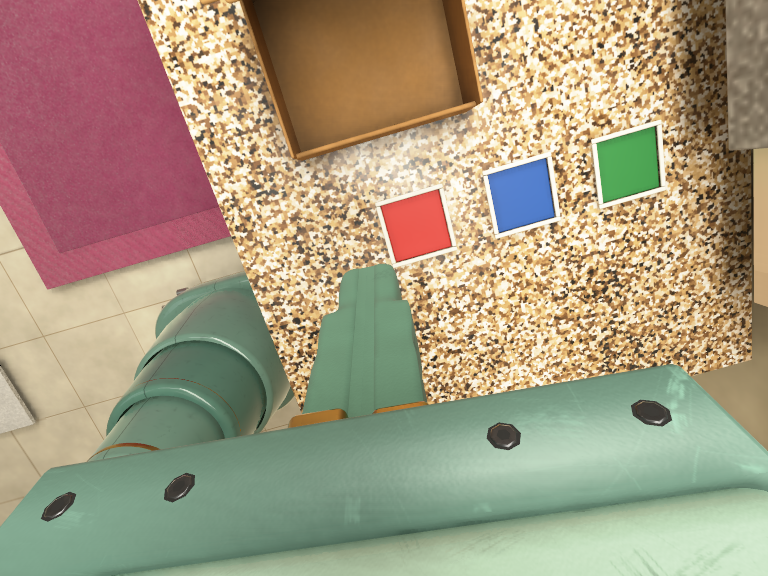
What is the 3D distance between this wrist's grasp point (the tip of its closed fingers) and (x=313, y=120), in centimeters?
30.6

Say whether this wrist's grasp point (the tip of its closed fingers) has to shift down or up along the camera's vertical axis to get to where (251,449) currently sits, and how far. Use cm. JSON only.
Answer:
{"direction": "down", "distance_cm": 2.6}

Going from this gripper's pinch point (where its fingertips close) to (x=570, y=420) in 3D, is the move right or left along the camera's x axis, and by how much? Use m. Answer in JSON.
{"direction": "right", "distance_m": 0.032}

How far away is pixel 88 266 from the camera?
1.29 metres

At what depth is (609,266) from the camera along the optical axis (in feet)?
1.51

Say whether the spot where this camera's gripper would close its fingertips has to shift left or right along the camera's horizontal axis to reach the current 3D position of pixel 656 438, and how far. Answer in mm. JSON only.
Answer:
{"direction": "right", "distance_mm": 41}

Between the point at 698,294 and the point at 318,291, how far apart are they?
46.1 cm

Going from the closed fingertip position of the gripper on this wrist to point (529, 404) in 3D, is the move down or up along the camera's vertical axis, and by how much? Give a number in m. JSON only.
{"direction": "down", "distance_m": 0.018}

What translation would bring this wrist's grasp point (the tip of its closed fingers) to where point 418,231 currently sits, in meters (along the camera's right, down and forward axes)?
(0.043, -0.063, 0.283)

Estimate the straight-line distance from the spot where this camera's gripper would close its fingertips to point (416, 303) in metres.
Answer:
0.31

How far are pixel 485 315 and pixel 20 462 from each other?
1.96 metres

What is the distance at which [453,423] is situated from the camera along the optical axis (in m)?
0.06

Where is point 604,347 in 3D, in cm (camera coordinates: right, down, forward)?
(27.7, 7.5, 49.2)

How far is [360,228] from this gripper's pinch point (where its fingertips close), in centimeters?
29.0

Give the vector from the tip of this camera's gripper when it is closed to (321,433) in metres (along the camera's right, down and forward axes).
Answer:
(-0.006, 0.024, -0.088)

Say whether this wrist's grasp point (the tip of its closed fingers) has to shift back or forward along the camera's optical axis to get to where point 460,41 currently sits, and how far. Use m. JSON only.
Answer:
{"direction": "forward", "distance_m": 0.203}

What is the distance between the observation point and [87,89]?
1143 mm

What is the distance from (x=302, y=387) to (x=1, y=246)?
143.0cm

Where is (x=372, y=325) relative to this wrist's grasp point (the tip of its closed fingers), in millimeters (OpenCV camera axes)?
(1, 11, -40)

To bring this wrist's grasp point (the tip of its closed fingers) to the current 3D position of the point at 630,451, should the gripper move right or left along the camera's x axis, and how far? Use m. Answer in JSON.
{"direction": "right", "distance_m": 0.037}
